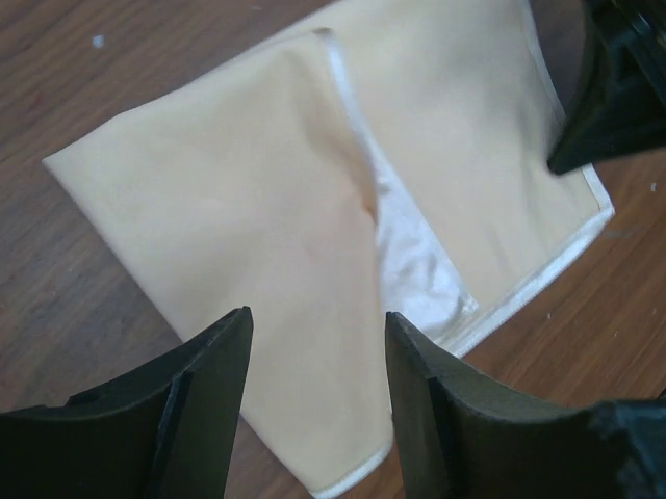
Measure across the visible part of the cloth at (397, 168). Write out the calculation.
Physical size ≈ 31.7 cm
Edges: (181, 336), (540, 58)
Apparent size = √((540 − 181)² + (336 − 58)²) = 454 px
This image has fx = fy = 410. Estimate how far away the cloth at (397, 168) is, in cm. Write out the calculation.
Depth = focal length × physical size / apparent size = 410 × 31.7 / 454 = 28.6 cm
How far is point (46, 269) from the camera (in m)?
0.214
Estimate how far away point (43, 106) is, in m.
0.208
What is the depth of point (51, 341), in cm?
21.8
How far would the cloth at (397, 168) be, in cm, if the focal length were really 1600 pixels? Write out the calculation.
Depth = focal length × physical size / apparent size = 1600 × 31.7 / 454 = 111.7 cm
